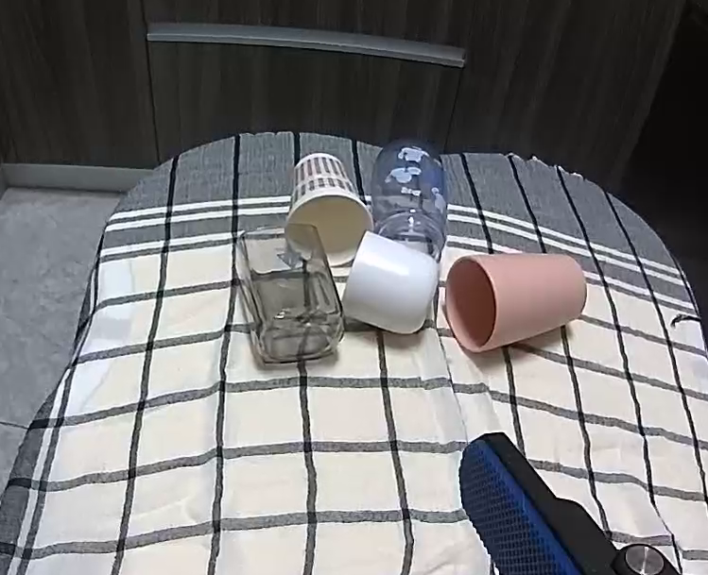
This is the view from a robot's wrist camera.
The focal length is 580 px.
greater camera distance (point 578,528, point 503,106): point 503,106
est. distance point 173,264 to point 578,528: 17.7 in
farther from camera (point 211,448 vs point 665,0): point 665,0
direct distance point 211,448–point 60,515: 4.4 in
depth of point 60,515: 12.2 in
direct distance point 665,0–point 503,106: 16.4 in
